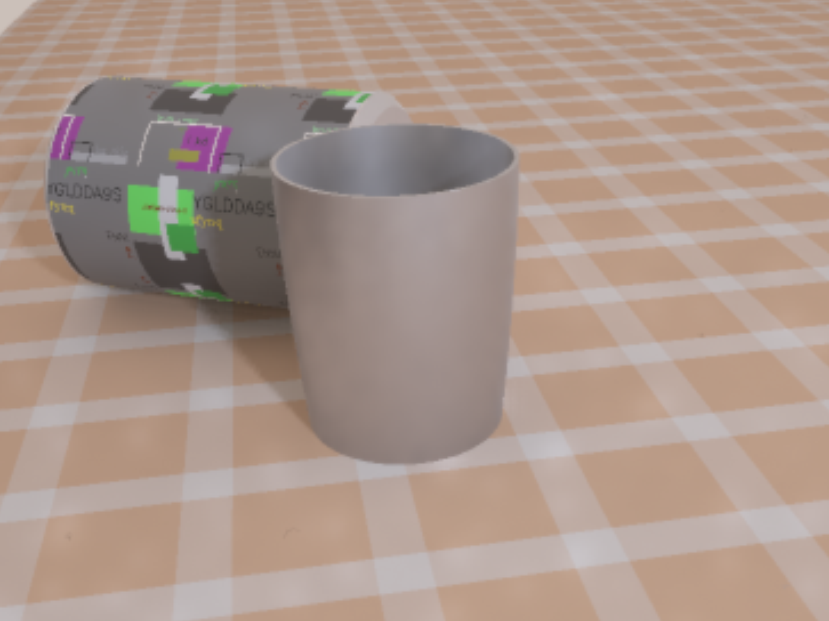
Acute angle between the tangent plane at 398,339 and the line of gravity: 3°
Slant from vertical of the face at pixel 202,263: 19°
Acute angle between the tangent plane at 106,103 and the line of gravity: 65°
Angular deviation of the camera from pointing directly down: 65°
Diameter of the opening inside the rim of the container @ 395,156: 61 mm
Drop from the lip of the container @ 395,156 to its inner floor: 71 mm
